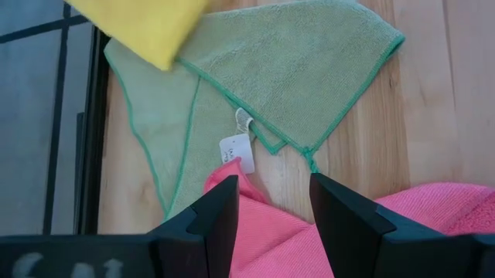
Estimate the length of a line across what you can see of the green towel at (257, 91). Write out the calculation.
Real size: about 33.9 cm
Edge pixels: (133, 131), (398, 47)
Size in the image = sqrt((398 - 133)^2 + (131 - 47)^2) = 278 px
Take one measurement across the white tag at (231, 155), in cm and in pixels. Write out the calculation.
Real size: about 3.7 cm
Edge pixels: (221, 158), (251, 152)
Size in the image = sqrt((251 - 221)^2 + (158 - 152)^2) = 31 px
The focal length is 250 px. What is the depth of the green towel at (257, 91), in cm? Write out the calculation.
Depth = focal length * real size / size in the image = 250 * 33.9 / 278 = 30.5 cm
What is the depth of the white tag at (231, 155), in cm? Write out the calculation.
Depth = focal length * real size / size in the image = 250 * 3.7 / 31 = 29.8 cm
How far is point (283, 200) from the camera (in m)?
0.28
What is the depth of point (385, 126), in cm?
25.8
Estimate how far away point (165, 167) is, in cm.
33.4
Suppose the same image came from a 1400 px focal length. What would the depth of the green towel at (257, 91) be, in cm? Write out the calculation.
Depth = focal length * real size / size in the image = 1400 * 33.9 / 278 = 170.7 cm
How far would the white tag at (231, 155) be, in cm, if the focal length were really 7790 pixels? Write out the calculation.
Depth = focal length * real size / size in the image = 7790 * 3.7 / 31 = 929.8 cm
